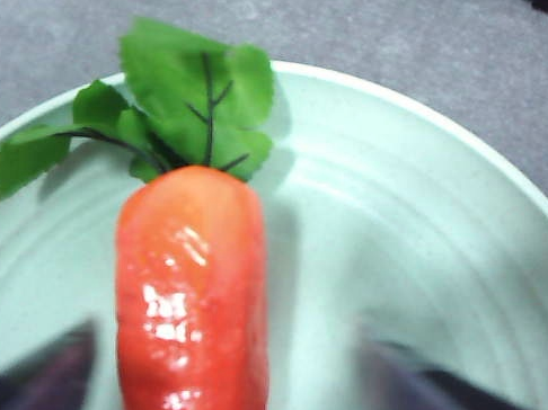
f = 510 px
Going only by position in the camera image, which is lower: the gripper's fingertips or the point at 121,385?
The point at 121,385.
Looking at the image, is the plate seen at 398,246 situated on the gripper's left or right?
Right.
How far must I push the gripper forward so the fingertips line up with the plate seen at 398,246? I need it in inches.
0.9 inches.
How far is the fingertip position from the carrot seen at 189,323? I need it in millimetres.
25 millimetres.
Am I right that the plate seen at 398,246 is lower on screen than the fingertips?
No.
